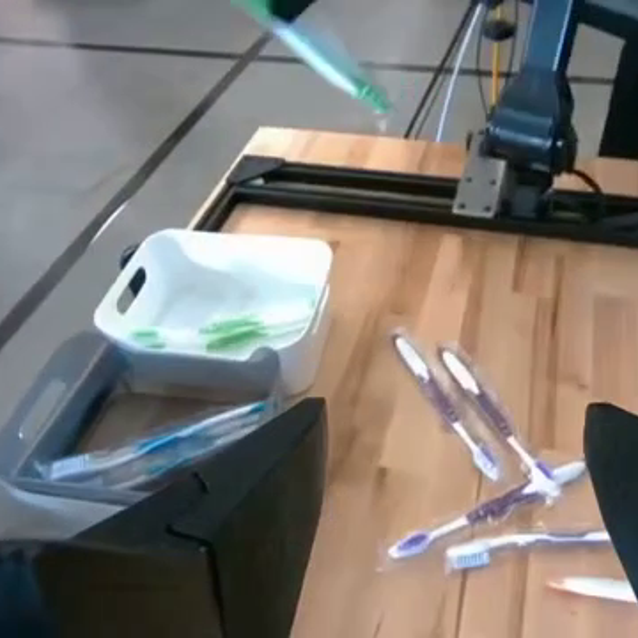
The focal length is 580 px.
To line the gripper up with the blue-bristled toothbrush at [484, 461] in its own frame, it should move 6 centimeters right and 22 centimeters down.
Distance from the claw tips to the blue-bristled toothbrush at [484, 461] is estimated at 39 centimeters.
